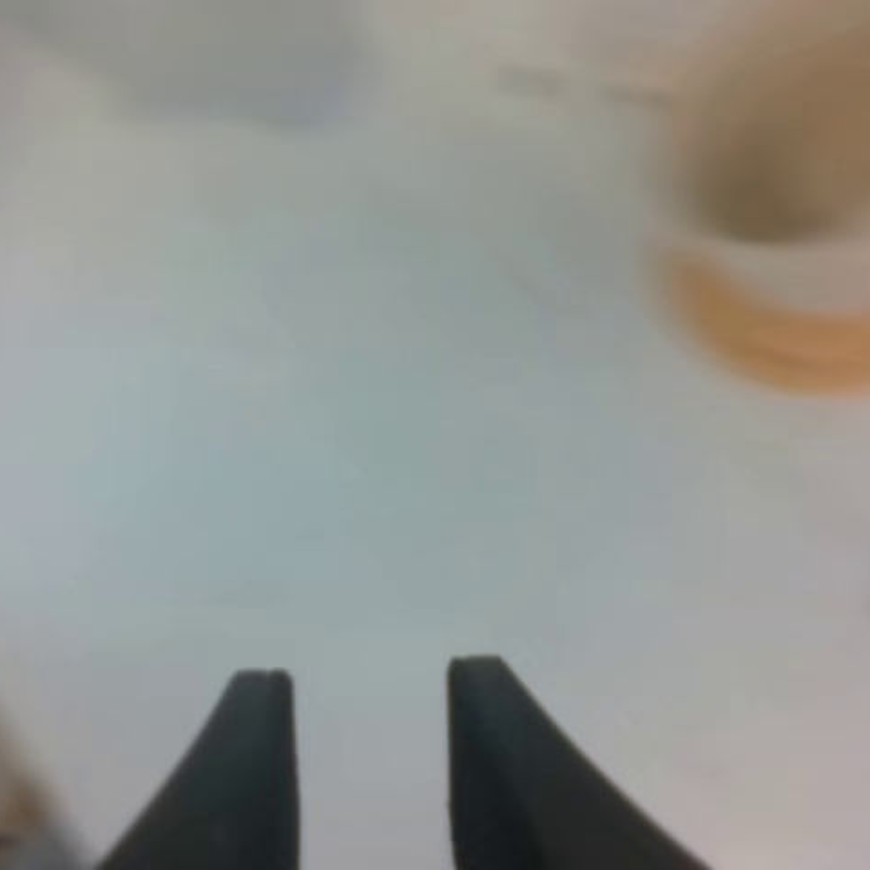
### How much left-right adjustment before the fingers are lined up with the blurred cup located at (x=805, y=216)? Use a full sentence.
Relative to the jaws, the side-to-side position of the blurred cup located at (x=805, y=216) is 10.1 cm to the right.

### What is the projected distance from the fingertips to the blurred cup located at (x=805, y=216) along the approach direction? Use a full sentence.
Along the tool axis, the blurred cup located at (x=805, y=216) sits beyond the tool tip by 14.1 cm.

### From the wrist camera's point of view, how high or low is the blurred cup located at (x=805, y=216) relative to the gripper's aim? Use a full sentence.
In the wrist view, the vertical jog that puts the tool tip in line with the blurred cup located at (x=805, y=216) is 2.8 cm up.

